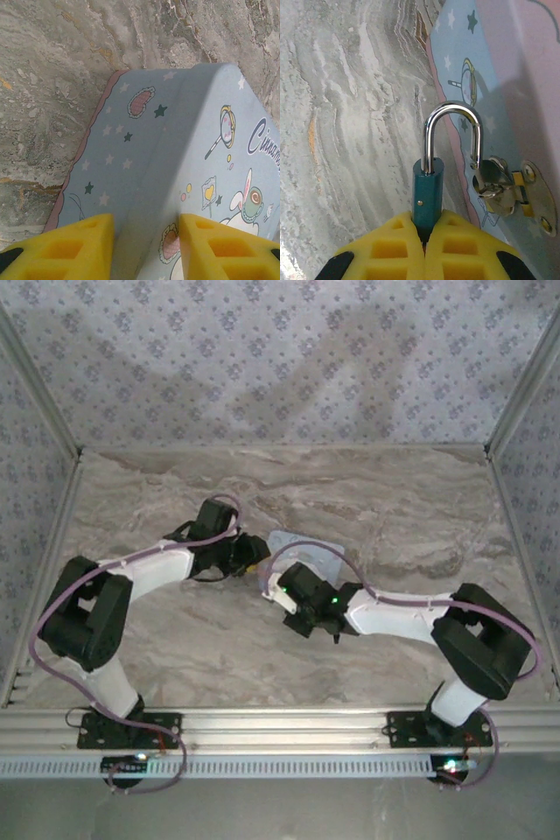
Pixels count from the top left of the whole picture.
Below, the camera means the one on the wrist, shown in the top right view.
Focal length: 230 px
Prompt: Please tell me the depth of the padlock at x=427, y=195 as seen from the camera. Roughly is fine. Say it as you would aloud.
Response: eight centimetres

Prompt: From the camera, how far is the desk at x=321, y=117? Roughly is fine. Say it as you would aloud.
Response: eleven centimetres

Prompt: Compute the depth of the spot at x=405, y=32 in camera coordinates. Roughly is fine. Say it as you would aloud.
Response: twelve centimetres

